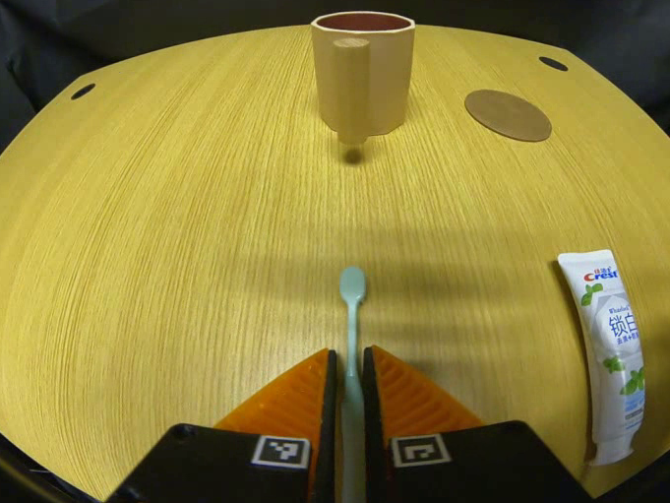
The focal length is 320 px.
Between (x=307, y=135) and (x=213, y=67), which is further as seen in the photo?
(x=213, y=67)

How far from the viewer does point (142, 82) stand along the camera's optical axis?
0.313 meters

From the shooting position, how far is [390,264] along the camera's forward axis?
16.4cm

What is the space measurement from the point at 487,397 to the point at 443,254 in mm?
90

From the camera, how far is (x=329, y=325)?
150 mm

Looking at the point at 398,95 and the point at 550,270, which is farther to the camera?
the point at 398,95

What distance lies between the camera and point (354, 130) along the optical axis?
0.179 meters

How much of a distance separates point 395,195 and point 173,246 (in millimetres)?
142

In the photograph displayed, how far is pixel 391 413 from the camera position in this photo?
0.296 feet

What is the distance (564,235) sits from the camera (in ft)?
0.538

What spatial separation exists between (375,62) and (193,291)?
7.40 inches

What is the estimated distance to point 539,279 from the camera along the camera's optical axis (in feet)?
0.498

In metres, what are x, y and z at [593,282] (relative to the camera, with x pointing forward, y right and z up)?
(0.129, 0.141, -0.023)

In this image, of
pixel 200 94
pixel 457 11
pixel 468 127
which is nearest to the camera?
pixel 468 127

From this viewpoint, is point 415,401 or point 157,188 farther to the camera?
point 157,188

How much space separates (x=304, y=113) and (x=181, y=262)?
16.5cm

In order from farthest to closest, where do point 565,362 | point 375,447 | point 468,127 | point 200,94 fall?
1. point 200,94
2. point 468,127
3. point 565,362
4. point 375,447

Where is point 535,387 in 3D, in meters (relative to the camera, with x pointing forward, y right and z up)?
(0.122, 0.100, -0.081)

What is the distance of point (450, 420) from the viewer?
0.271ft

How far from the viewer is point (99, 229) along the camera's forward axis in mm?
186

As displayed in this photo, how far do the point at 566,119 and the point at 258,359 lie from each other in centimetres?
35.1

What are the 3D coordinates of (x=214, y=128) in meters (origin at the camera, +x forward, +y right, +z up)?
(0.236, -0.104, 0.117)

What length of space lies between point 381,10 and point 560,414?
596 mm
